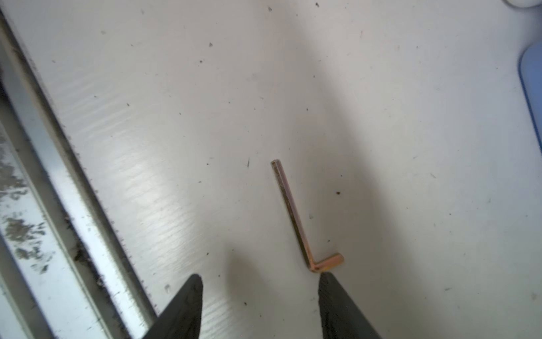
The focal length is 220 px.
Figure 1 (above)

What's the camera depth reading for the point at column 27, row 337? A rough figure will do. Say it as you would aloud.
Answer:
One hundred five millimetres.
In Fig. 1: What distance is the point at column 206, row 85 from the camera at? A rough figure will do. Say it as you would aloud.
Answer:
One hundred twenty-five millimetres.
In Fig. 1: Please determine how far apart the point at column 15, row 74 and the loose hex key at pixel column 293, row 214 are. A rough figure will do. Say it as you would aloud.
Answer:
One hundred sixty-two millimetres.
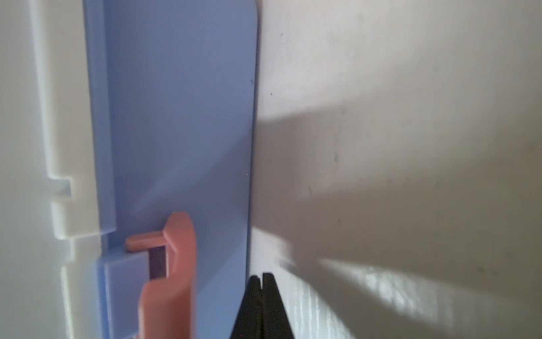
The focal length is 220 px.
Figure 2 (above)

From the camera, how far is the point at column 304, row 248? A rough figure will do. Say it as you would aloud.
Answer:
Ninety-nine millimetres.
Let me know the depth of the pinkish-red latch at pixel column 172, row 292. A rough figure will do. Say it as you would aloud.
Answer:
Sixty-two millimetres.
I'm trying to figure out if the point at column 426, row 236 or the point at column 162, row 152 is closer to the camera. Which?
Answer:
The point at column 426, row 236.
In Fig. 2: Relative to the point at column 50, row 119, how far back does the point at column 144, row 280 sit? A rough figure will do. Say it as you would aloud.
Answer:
Twenty-one millimetres.
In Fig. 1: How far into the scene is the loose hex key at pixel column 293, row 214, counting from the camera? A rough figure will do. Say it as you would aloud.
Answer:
One hundred thirty-four millimetres.
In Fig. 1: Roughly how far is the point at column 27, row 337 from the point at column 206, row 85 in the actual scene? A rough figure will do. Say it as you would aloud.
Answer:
One hundred forty-seven millimetres.
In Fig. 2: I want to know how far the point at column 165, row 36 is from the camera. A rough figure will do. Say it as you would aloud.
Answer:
Eighty-one millimetres.
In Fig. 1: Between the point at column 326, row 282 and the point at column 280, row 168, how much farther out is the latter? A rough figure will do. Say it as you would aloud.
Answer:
Forty-four millimetres.
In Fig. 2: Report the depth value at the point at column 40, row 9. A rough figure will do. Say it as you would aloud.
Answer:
Fifty-seven millimetres.
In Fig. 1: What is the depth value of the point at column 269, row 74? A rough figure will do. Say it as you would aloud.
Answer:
One hundred thirty-three millimetres.
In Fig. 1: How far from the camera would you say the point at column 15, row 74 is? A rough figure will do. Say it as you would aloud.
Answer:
One hundred five millimetres.
